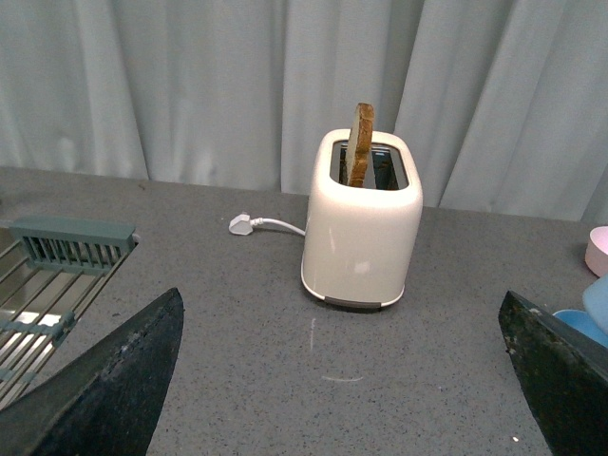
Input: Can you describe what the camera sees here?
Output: A cream toaster with a slice of bread sticking out of its slot stands on a dark grey speckled surface, in front of a pale grey curtain. A slatted rack with a grey-green end piece is on the left, and pink and blue items are partly visible at the right edge. Two dark gripper fingers reach in from the lower left and lower right.
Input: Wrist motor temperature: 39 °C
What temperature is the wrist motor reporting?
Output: 39 °C
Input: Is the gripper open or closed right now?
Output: The gripper is open, with its two fingers wide apart.
Input: The dish rack at pixel <58, 276> is how far from the point at <433, 119>? (Unit: millimetres)
Output: 649 millimetres
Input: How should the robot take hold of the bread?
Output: Grip the part sticking out gently and lift it straight up, so it doesn't get crushed or torn.
